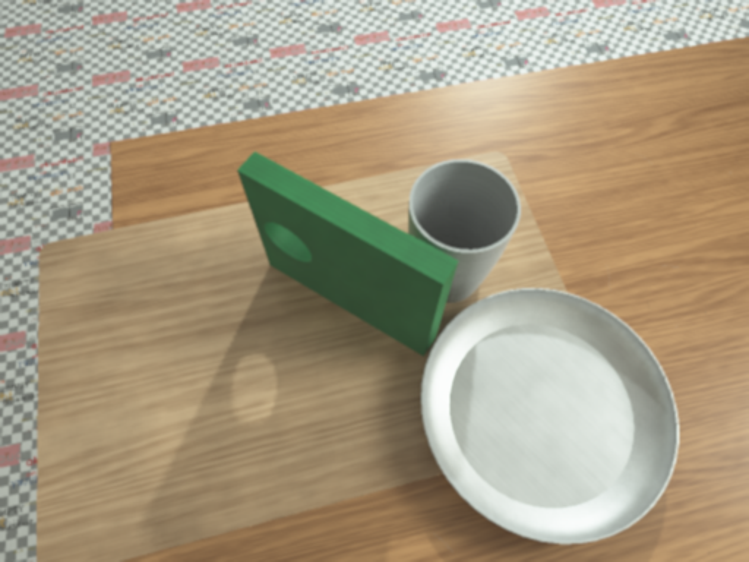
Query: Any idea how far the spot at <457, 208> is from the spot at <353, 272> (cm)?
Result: 12.6 centimeters
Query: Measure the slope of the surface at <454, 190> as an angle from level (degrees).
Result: 86 degrees
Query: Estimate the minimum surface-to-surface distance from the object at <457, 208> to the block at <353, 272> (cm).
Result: 2.0 centimeters
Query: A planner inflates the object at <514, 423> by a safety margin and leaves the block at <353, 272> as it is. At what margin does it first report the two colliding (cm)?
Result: 0.4 centimeters
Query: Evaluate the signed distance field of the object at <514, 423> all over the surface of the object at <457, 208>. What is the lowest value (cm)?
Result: 1.1 centimeters
